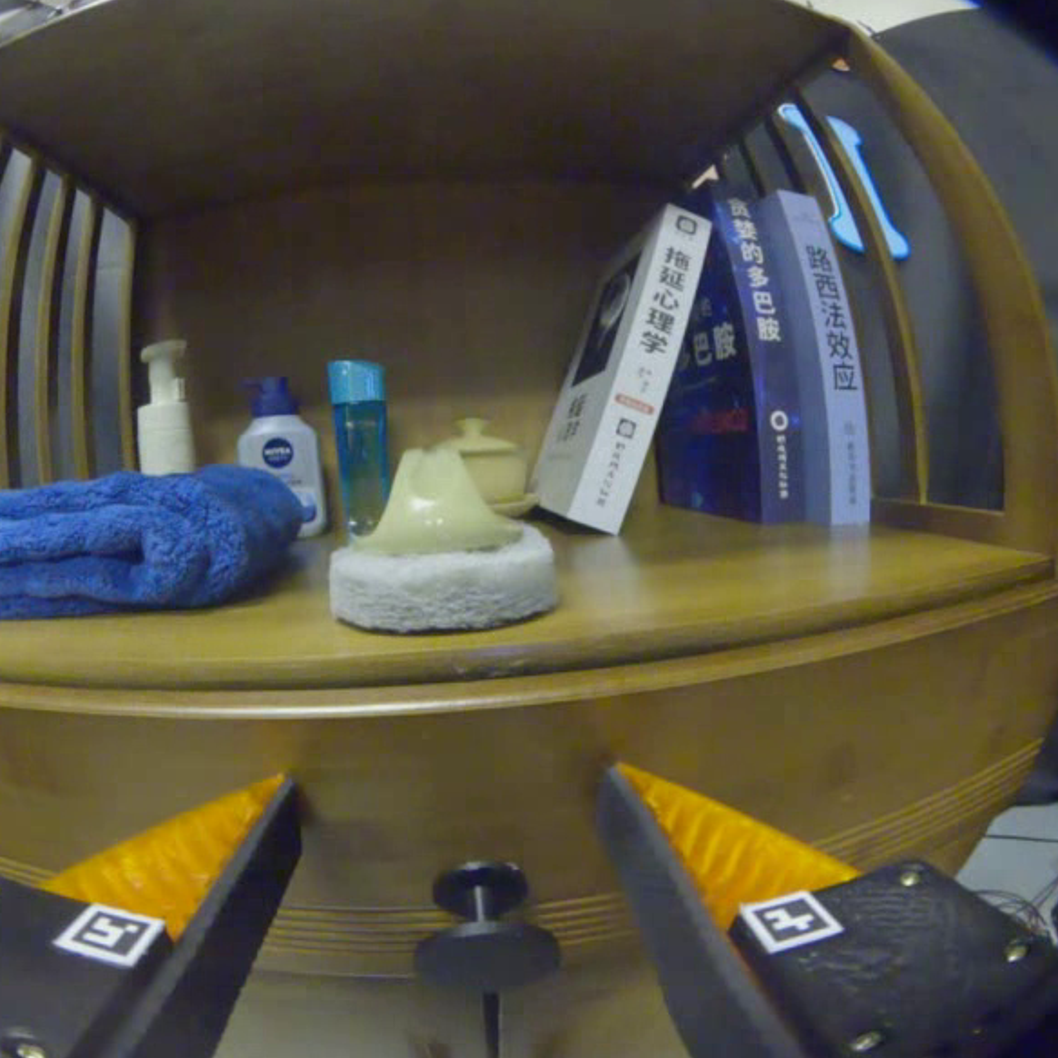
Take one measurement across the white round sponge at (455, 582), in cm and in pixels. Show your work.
Real size: about 6.8 cm
Edge pixels: (330, 598), (554, 571)
Size in the image = sqrt((554 - 330)^2 + (598 - 571)^2) = 226 px
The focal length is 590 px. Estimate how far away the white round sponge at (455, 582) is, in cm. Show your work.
Distance = focal length * real size / size in the image = 590 * 6.8 / 226 = 17.8 cm
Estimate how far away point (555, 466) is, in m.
0.402
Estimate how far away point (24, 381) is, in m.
0.294
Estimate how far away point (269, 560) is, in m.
0.255
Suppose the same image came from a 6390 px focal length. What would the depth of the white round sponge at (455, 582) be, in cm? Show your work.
Distance = focal length * real size / size in the image = 6390 * 6.8 / 226 = 192.3 cm
